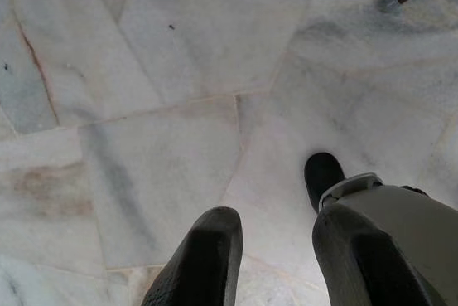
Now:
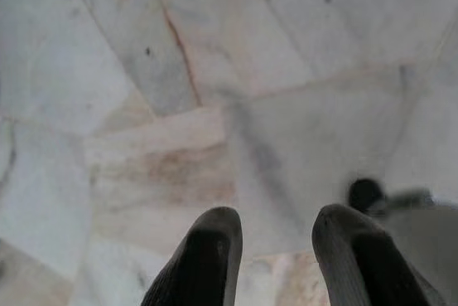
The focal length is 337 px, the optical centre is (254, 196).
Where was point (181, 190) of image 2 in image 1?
[45, 204]
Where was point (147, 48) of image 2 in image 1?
[6, 63]
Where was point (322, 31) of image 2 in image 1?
[167, 58]
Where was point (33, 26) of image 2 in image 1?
out of view
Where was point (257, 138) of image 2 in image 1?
[111, 159]
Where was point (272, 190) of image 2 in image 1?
[126, 208]
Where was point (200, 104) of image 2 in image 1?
[59, 123]
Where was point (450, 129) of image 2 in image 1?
[282, 158]
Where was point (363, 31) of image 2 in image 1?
[205, 61]
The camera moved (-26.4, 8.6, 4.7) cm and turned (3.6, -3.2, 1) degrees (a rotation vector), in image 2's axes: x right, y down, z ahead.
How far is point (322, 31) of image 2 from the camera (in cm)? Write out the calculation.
Match in image 1: (167, 58)
Lens distortion: small
With the camera's turn undone = (167, 58) rotated by (-3.6, 3.2, -1) degrees = (186, 85)
Parallax in x = 186 - 322 = -136 px
Pixels from centre = 186 - 254 = -68 px
Depth = (focal length * move right - pixels from centre * move ahead) / parallax = (337 * (-26.4) - (-68) * 4.7) / (-136) = (-8896.8 - (-319.6)) / (-136) = -8577.2 / (-136) = 63.1 cm
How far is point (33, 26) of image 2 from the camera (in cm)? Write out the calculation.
Match in image 1: out of view, so can't triangulate
Estimated depth ~ 80.3 cm
